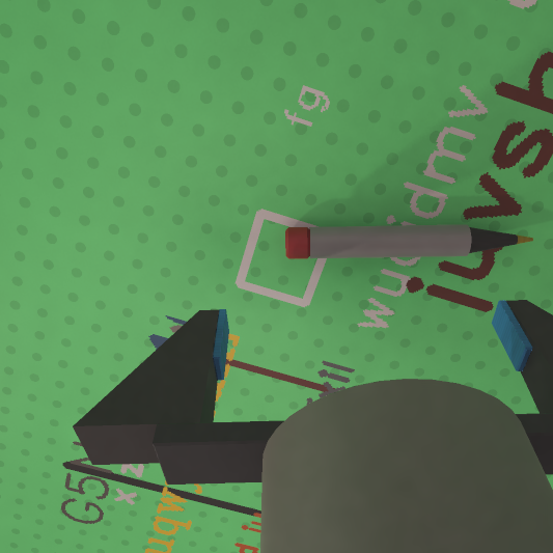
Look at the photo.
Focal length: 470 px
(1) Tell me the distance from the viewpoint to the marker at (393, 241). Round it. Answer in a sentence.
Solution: From the lens, the marker at (393, 241) is about 16 centimetres away.
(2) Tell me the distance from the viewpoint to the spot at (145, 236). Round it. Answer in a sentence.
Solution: From the lens, the spot at (145, 236) is about 17 centimetres away.
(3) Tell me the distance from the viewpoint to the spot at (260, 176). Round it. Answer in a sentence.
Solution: From the lens, the spot at (260, 176) is about 16 centimetres away.
